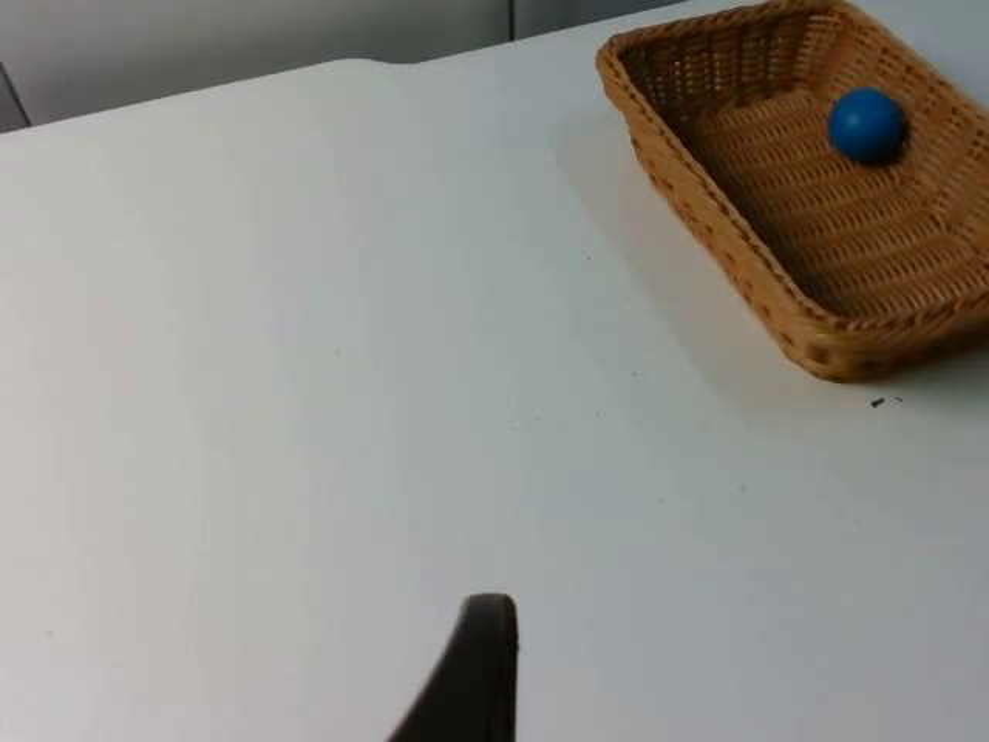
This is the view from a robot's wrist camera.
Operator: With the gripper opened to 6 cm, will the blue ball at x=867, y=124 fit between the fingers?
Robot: yep
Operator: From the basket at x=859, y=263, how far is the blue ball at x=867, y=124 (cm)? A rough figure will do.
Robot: 10 cm
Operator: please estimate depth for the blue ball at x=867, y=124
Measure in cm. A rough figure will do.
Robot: 59 cm
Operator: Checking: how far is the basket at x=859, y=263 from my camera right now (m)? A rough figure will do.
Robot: 0.55 m
